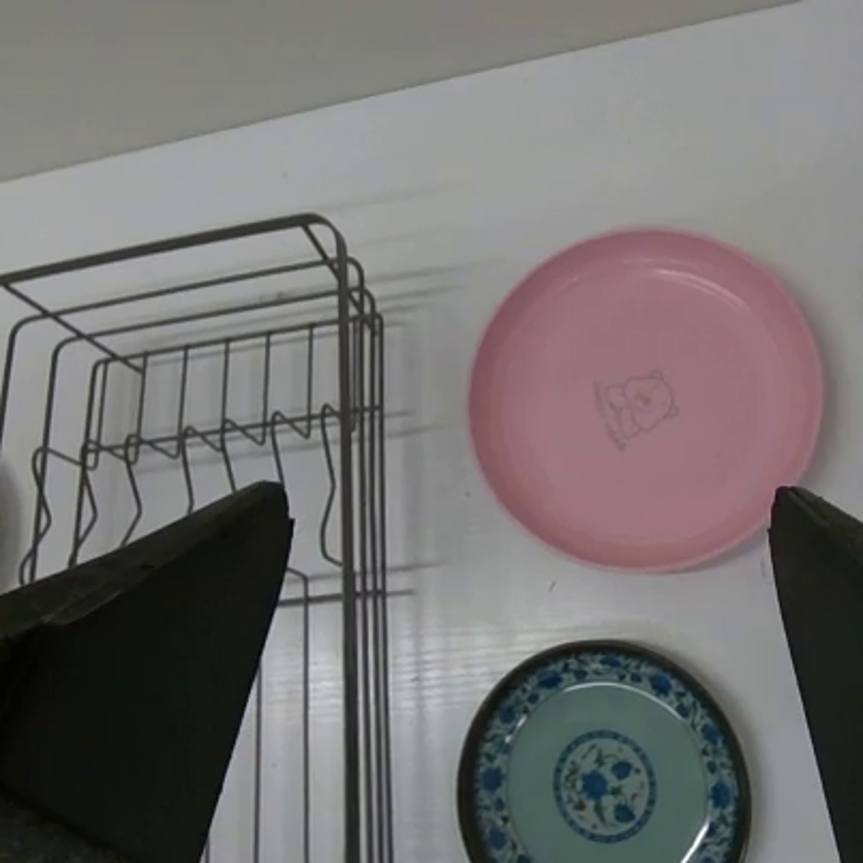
Q1. How far off are the gripper fingertips from the blue-green plate at 604,782 in meters? Just the number.
A1. 0.34

Q2. how far sideways is the pink plate at 647,392 from the tool tip
Measure in meters. Just the number. Use signs: + is right.
A2. 0.06

Q3. Going 0.52 m along the direction the fingers point: short of the pink plate at 647,392 still?
A3. No.

